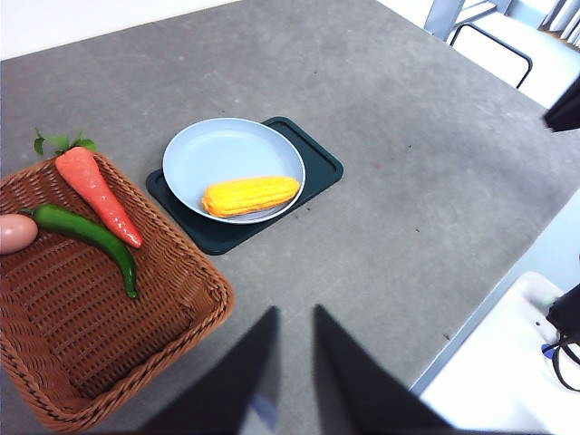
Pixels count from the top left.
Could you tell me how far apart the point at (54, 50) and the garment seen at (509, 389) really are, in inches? not visible
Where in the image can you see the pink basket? not in view
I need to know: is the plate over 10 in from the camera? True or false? true
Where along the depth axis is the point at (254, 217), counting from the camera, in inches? 22.1
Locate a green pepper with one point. (90, 237)
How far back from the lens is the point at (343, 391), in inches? 3.0
